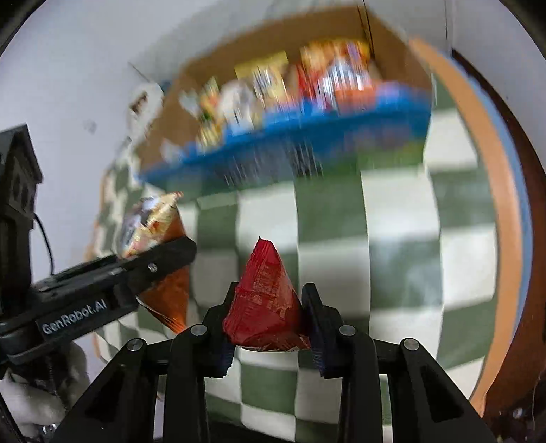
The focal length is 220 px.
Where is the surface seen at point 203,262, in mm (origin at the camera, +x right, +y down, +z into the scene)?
(-95, 55, 287)

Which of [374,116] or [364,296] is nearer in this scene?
[374,116]

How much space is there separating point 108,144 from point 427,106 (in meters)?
1.35

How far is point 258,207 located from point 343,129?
0.15 meters

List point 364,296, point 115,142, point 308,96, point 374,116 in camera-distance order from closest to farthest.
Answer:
point 374,116 < point 364,296 < point 308,96 < point 115,142

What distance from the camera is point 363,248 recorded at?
0.679 feet

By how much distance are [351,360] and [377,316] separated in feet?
0.50

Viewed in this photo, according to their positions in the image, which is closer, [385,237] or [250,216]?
[385,237]

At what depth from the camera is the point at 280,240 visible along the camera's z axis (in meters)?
0.25

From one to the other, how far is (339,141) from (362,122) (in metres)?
0.03

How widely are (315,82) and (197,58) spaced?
0.23 m

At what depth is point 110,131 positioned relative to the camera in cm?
91.9

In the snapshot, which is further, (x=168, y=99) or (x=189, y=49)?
(x=189, y=49)

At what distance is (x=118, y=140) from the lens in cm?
97.6

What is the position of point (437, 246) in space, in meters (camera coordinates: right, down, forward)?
(0.160, 0.022, 0.168)

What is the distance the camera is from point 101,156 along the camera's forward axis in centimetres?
88.5

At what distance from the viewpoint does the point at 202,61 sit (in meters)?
0.31

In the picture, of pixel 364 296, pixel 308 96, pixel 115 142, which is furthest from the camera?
pixel 115 142

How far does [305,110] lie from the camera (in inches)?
6.05

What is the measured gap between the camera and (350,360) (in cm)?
5.9

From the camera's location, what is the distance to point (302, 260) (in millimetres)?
236

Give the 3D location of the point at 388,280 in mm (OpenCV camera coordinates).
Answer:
(113, 56, 187)

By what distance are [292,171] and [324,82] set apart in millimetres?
132
